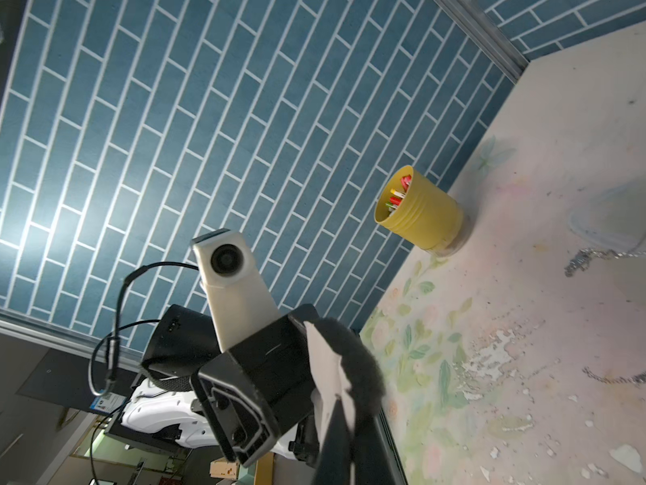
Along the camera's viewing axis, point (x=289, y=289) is 725 millimetres out.
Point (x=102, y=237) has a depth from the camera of 660 millimetres.
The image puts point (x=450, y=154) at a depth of 657 millimetres.
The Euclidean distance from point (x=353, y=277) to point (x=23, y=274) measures 756 millimetres.
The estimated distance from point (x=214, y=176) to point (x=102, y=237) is 283 millimetres.
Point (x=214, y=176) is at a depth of 639 millimetres.
